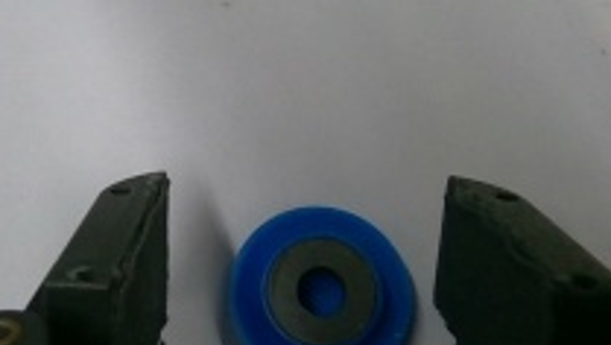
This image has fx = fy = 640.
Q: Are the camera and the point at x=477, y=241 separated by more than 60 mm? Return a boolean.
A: True
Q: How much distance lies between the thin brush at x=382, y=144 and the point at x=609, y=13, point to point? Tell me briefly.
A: No thin brush in view, so I can't say.
